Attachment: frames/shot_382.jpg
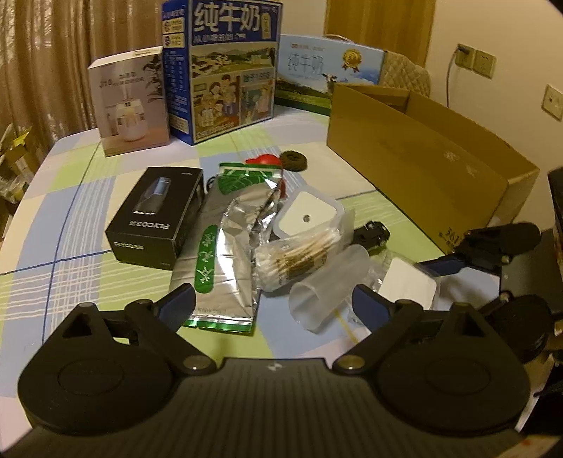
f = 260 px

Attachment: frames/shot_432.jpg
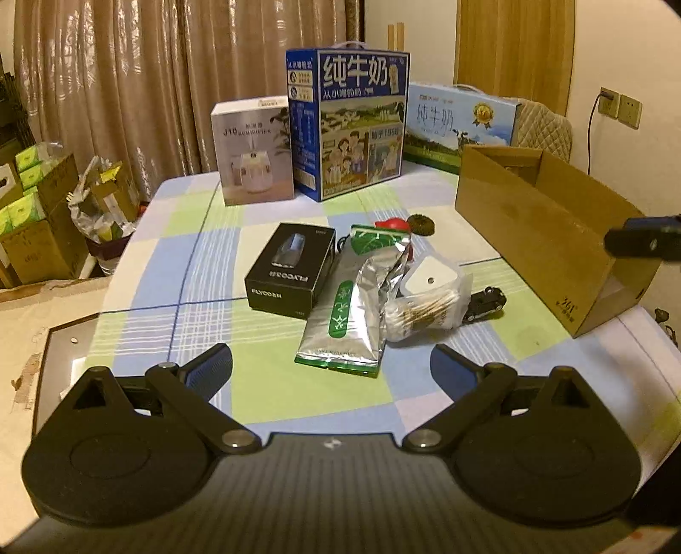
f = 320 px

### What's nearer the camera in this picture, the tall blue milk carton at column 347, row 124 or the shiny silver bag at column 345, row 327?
shiny silver bag

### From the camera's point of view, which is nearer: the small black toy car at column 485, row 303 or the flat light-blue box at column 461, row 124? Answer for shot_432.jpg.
small black toy car

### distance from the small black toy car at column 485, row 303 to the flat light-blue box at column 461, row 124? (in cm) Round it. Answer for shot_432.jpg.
47

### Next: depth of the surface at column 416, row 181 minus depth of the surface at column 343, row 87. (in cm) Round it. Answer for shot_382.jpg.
-8

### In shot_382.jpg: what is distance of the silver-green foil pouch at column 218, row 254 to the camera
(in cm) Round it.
22

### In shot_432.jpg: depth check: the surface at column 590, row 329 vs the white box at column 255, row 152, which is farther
white box at column 255, row 152

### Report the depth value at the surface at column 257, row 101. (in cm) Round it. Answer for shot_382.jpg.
51

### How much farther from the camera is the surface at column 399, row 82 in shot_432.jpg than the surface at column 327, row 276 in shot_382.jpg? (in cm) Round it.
33

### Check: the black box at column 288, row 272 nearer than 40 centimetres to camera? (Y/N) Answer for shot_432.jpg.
Y

